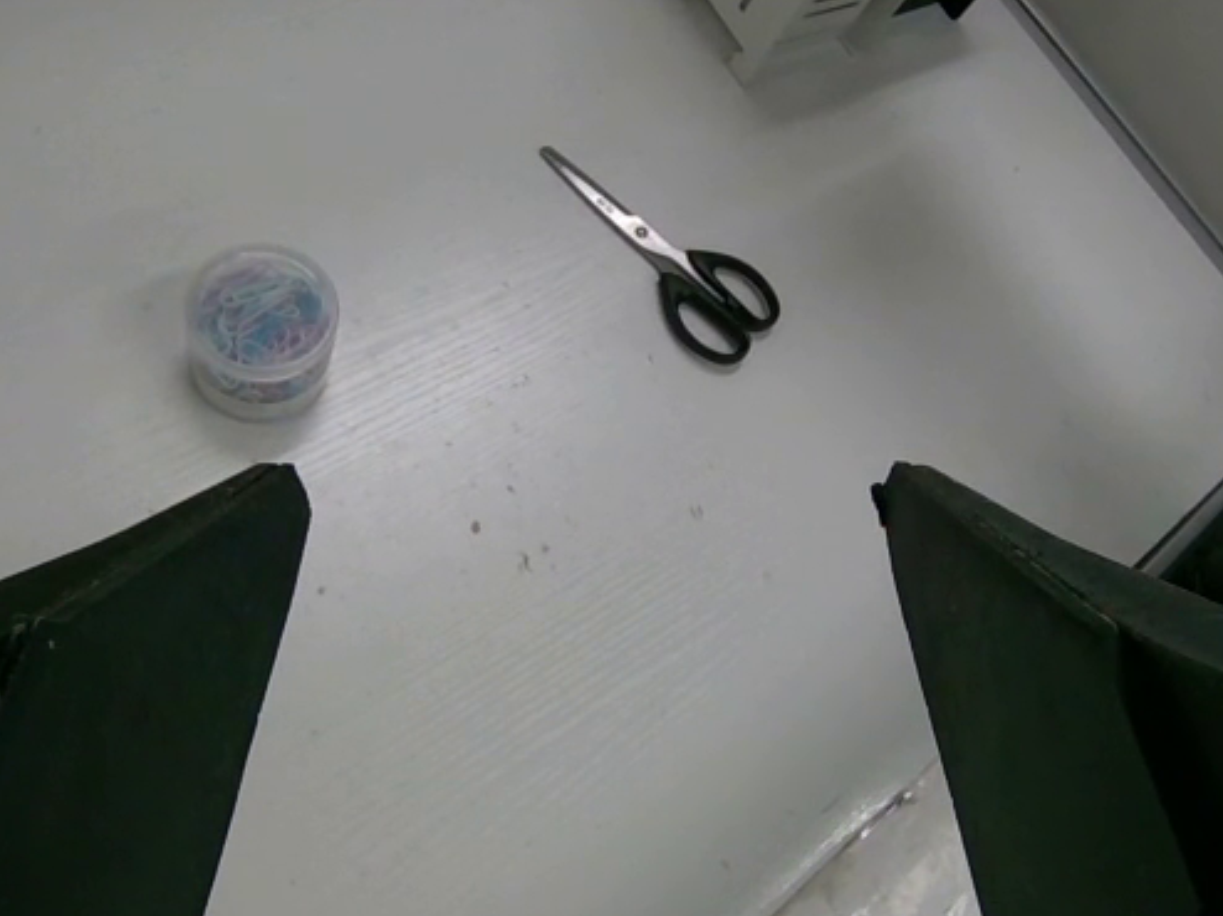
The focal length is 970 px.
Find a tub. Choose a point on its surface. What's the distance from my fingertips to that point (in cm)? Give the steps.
Where the fingertips would meet: at (592, 483), depth ≈ 14.9 cm
Tub: at (261, 328), depth ≈ 39.0 cm
Forward = object depth − fingertip depth = 39.0 − 14.9 = 24.1 cm
Right of the fingertips ≈ -14.4 cm
Down from the fingertips ≈ -3.6 cm
Total distance = √(forward² + right² + down²) = √(24.1² + (-14.4)² + (-3.6)²) = 28.3 cm
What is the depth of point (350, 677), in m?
0.389
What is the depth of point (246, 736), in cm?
12.8
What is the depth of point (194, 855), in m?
0.112
